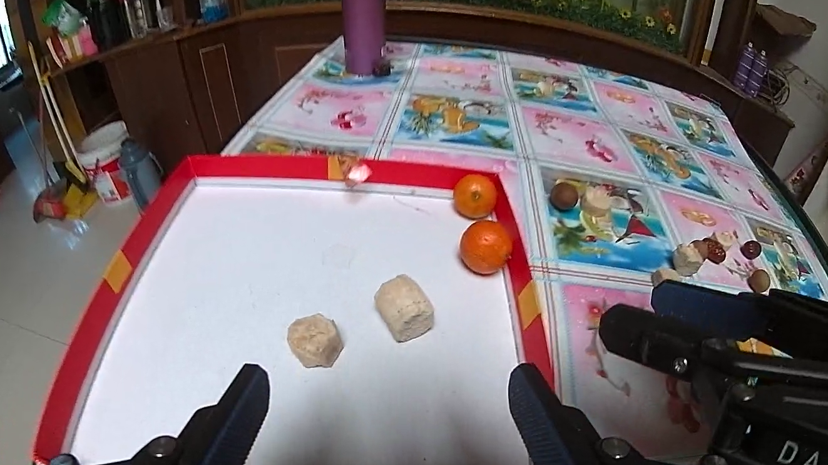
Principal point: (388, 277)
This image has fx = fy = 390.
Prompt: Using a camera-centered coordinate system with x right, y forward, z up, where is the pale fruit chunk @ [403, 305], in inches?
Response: 0.3, 7.7, -0.7

